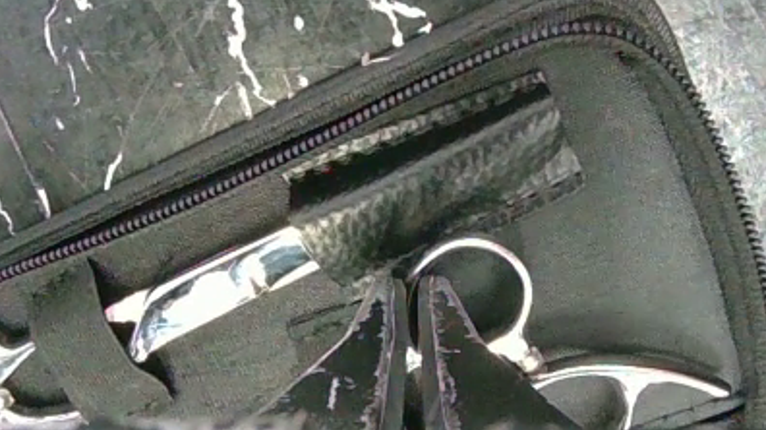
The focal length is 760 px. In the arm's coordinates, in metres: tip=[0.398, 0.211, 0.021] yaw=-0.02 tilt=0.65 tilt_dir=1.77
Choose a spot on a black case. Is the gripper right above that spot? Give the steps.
Black case: at (643, 258)
Going straight down, the gripper lands at: (421, 278)
Gap right in the image ≈ 0.044 m
Gap up in the image ≈ 0.007 m
Image right, in the arm's axes = (cos(yaw), sin(yaw)) = (cos(-0.02), sin(-0.02)) = (1.000, -0.020)
Image up, in the arm's axes = (-sin(yaw), cos(yaw)) = (0.020, 1.000)
Move = gap right × image right + gap up × image up = 0.044 × (1.000, -0.020) + 0.007 × (0.020, 1.000) = (0.044, 0.006) m
New position = tip + move = (0.398, 0.211) + (0.044, 0.006) = (0.442, 0.217) m
Distance to move = √(0.044² + 0.006²) = 0.044 m
Lined up (within 0.02 m)? 0.044 ≥ 0.02, so no
